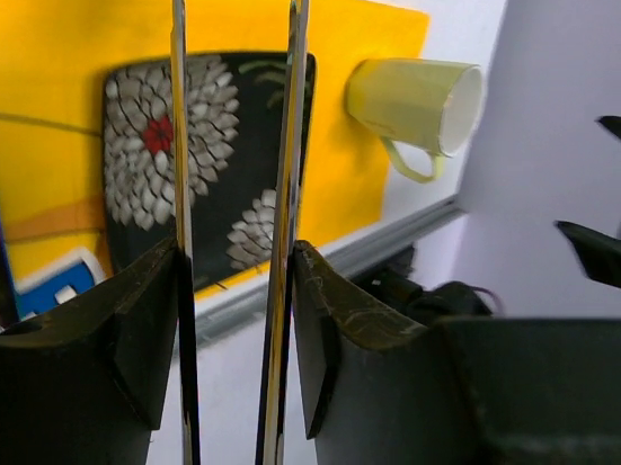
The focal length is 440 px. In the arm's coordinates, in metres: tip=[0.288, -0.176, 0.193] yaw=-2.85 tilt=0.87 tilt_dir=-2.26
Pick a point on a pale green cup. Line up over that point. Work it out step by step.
Pale green cup: pixel (424, 104)
Going straight down, the gripper lands at: (40, 136)
Gap right in the image ≈ 0.284 m
Gap up in the image ≈ -0.012 m (as if seen from straight overhead; perspective puts the point's pixel above the landing spot)
Image right, in the arm's axes = (cos(yaw), sin(yaw)) = (cos(-2.85), sin(-2.85)) = (-0.958, -0.287)
Image up, in the arm's axes = (-sin(yaw), cos(yaw)) = (0.287, -0.958)
Move = gap right × image right + gap up × image up = 0.284 × (-0.958, -0.287) + (-0.012) × (0.287, -0.958) = (-0.276, -0.070) m
New position = tip + move = (0.288, -0.176) + (-0.276, -0.070) = (0.012, -0.246) m
Distance to move = √((-0.276)² + (-0.070)²) = 0.285 m
Lined up to begin with (within 0.02 m)? 0.285 ≥ 0.02, so no
